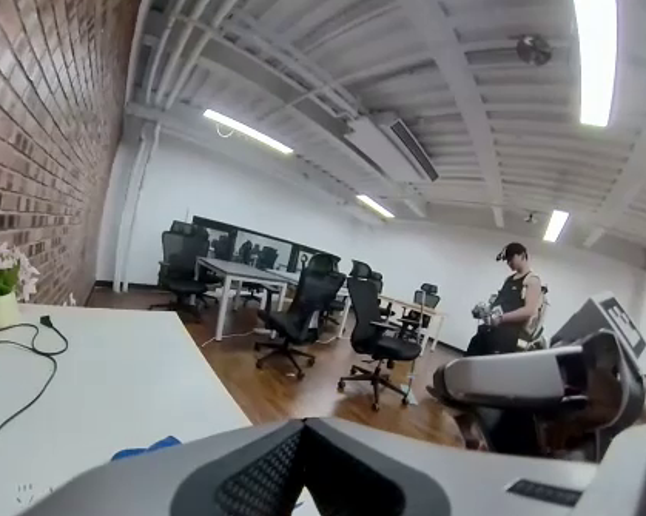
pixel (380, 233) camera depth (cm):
551.3
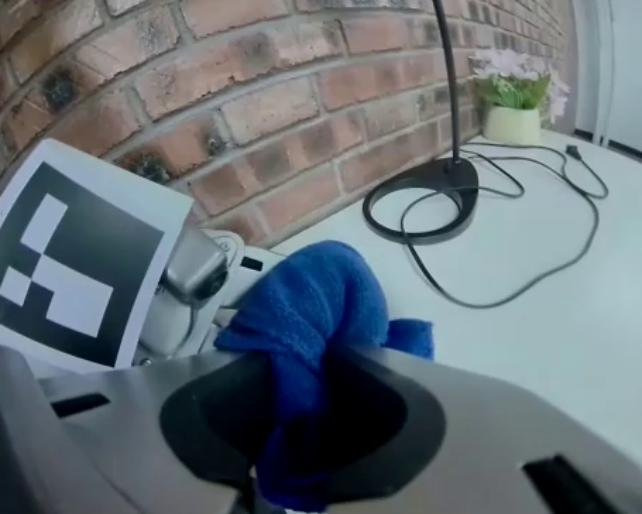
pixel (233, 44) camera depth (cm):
13.9
